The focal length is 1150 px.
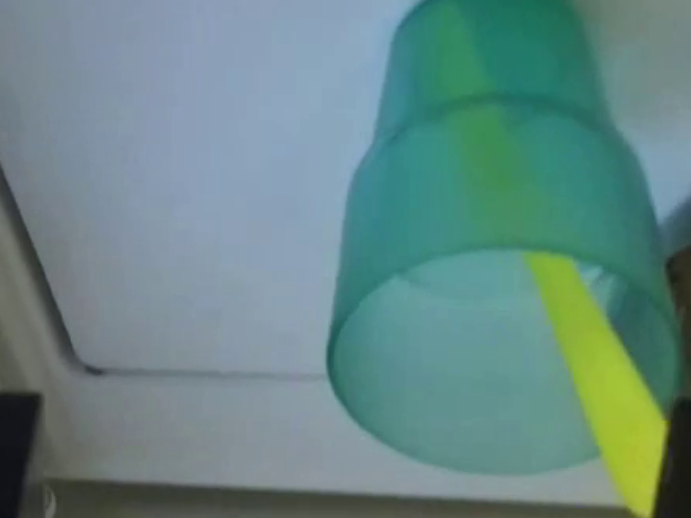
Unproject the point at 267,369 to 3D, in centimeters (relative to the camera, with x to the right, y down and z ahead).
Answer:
(-3.6, 5.0, 52.4)

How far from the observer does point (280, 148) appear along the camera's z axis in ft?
1.439

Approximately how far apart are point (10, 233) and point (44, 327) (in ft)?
0.193

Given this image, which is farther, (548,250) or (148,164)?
(148,164)

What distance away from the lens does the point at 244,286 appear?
1.606ft

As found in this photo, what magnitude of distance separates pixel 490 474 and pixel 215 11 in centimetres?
18.1

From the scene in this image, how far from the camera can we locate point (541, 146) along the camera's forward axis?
307mm

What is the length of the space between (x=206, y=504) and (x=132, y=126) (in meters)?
0.283

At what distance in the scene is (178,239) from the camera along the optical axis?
475 millimetres

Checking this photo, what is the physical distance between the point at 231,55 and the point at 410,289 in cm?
10.9

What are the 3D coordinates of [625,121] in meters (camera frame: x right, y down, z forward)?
(0.092, -0.046, 0.418)

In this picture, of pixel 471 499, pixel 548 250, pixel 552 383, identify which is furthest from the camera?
pixel 471 499

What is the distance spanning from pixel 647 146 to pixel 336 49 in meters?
0.112

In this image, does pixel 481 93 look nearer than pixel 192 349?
Yes

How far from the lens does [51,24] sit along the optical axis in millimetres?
404

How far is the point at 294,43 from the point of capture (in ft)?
1.329

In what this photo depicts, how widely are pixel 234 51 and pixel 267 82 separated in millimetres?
17

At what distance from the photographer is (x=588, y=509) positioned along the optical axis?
0.628 meters

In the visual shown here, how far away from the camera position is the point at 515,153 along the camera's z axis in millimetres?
303

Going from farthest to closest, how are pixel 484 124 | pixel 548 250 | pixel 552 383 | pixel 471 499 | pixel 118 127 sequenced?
pixel 471 499 > pixel 118 127 > pixel 552 383 > pixel 484 124 > pixel 548 250

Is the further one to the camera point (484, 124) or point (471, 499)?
point (471, 499)

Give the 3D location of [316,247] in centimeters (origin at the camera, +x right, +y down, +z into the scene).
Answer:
(-1.3, -0.5, 47.1)

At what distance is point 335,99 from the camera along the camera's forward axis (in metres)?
0.421
